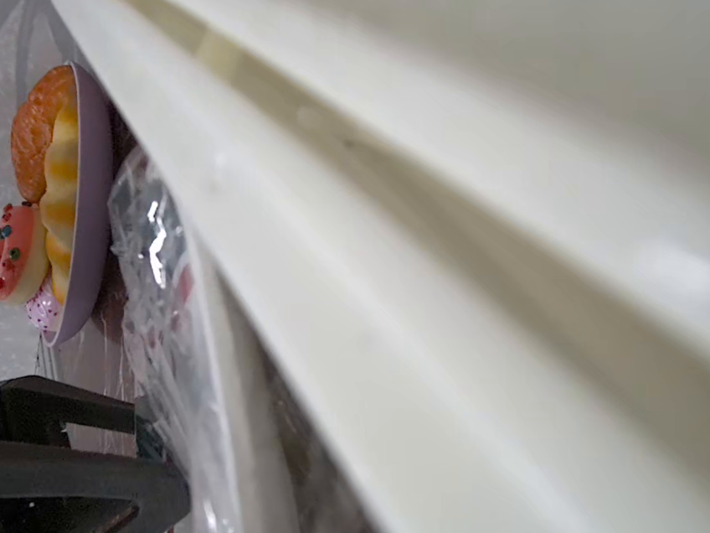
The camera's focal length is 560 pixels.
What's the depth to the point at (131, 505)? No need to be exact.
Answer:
about 184 millimeters
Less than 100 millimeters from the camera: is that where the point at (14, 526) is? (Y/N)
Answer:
N
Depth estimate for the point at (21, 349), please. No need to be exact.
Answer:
about 635 millimeters
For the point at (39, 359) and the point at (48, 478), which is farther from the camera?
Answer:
the point at (39, 359)
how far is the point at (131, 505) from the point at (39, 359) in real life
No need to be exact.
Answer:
about 544 millimeters
